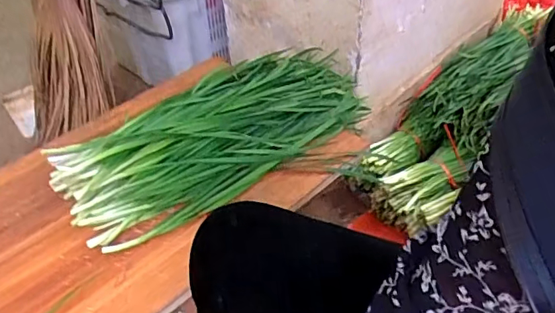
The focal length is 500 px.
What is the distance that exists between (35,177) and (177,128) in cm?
22.6

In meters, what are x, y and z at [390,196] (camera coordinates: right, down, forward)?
(0.208, 0.074, 0.924)

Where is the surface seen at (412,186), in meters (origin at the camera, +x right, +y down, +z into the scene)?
(0.251, 0.056, 0.931)

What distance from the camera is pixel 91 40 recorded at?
3.104 ft

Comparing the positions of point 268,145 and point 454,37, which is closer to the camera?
point 268,145

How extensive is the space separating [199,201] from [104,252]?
13.3cm

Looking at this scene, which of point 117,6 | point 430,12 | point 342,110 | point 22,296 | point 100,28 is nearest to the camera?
point 22,296

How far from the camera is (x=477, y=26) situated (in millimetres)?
1146

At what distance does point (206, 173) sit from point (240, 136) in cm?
7.0

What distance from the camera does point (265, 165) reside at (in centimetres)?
69.9

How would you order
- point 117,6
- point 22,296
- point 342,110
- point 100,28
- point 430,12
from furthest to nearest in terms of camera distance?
point 100,28
point 117,6
point 430,12
point 342,110
point 22,296

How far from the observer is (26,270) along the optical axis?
24.13 inches

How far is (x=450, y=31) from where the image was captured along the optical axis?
3.511 ft

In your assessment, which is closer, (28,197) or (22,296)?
(22,296)

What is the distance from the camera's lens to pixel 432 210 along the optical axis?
35.06 inches

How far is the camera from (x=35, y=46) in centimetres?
106.7

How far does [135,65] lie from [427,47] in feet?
2.301

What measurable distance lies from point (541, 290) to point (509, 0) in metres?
1.349

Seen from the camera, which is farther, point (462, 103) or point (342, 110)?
point (462, 103)

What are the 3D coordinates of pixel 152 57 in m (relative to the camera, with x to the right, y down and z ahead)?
(-0.291, -0.231, 1.168)

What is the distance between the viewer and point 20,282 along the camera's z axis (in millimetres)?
603

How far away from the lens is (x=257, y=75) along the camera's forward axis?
30.43 inches

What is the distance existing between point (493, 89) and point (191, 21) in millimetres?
634
